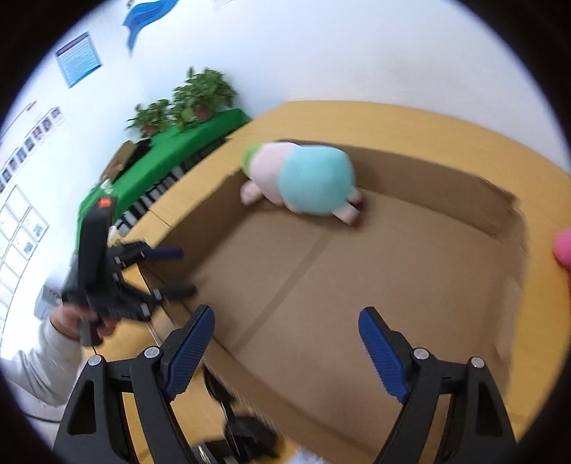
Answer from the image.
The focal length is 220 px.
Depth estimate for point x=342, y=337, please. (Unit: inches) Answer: 8.9 in.
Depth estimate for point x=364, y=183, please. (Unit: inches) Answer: 13.8 in.
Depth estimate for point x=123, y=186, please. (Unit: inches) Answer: 35.9 in.
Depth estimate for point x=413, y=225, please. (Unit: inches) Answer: 11.2 in.
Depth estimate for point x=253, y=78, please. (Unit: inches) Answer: 34.0 in.
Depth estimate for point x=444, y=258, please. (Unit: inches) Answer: 9.4 in.
